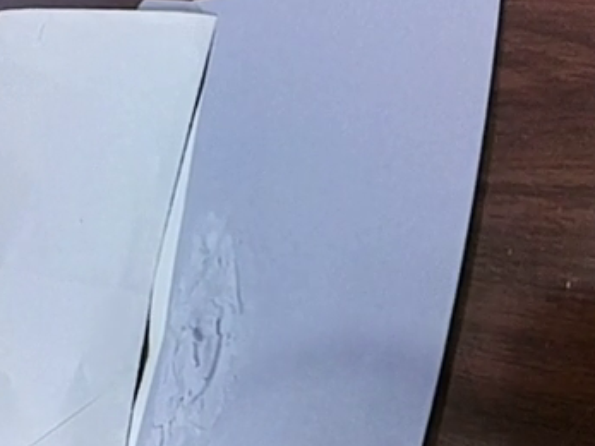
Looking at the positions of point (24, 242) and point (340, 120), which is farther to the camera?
point (24, 242)

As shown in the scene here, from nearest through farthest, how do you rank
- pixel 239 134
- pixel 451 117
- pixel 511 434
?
pixel 511 434, pixel 451 117, pixel 239 134

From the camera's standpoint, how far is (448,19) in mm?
134

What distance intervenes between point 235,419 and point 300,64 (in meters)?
0.098

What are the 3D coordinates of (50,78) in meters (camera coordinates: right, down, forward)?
(-0.087, -0.052, 0.189)

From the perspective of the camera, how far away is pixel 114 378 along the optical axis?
169 millimetres

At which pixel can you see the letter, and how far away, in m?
(60, 283), 0.175 m

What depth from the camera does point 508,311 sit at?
11.3 centimetres

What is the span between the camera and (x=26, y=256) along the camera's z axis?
0.178 meters

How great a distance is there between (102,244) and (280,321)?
0.067m

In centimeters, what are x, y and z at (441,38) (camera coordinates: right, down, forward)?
(3.5, -4.5, 13.4)

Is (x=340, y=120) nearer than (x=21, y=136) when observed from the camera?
Yes

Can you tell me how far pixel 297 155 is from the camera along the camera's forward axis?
15.3 cm

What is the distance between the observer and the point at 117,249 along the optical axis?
0.175 metres

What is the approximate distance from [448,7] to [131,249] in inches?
4.50

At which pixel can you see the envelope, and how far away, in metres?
(326, 234), 0.142 metres

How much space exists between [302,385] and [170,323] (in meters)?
0.048

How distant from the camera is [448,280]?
0.400ft

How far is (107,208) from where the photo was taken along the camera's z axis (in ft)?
0.582
